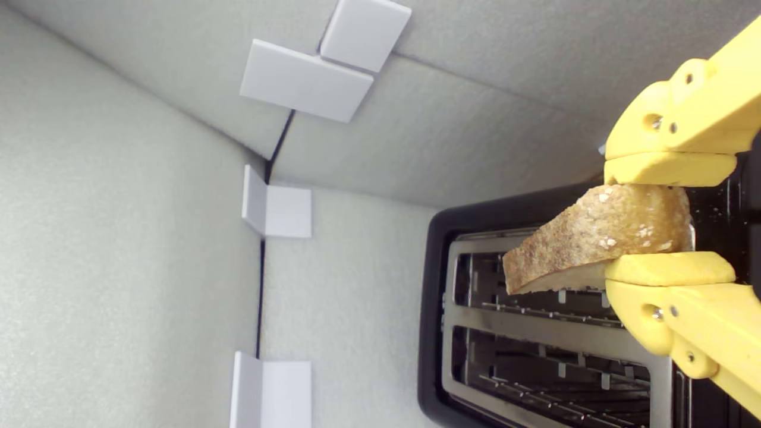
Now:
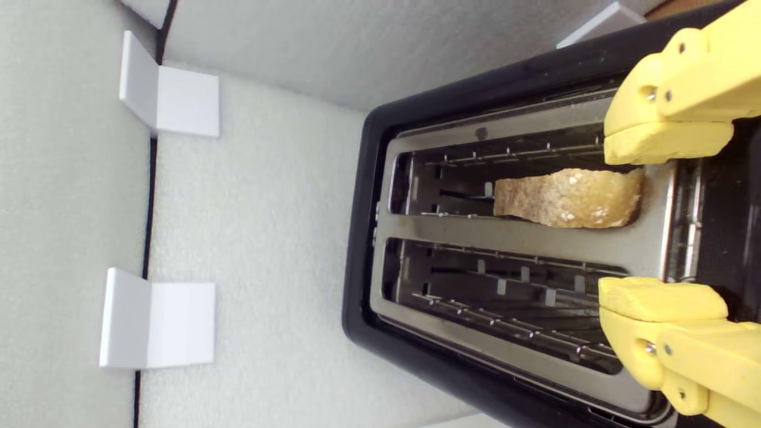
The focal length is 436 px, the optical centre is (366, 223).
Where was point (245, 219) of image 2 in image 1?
[332, 305]
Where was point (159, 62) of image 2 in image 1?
[267, 182]
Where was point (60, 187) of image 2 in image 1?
[206, 291]
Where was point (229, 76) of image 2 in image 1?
[318, 188]
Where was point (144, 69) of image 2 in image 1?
[257, 191]
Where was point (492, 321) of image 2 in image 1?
[550, 404]
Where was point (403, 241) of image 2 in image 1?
[467, 329]
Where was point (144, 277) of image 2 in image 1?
[257, 357]
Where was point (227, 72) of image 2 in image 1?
[317, 185]
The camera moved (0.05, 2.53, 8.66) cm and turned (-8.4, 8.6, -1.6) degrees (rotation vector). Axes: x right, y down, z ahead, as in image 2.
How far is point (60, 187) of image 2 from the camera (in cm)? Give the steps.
Match in image 1: (206, 291)
Lens distortion: small
With the camera's turn undone = (206, 291) rotated by (8.4, -8.6, 1.6) degrees = (128, 223)
Parallax in x = 128 − 60 = 68 px
Pixels from centre = 128 − 366 = -238 px
Depth = (focal length × move right − pixels from centre × move ahead) ÷ parallax = (436 × 0.05 − (-238) × 8.66) ÷ 68 = (21.8 − (-2061.08)) ÷ 68 = 2082.88 ÷ 68 = 30.6 cm
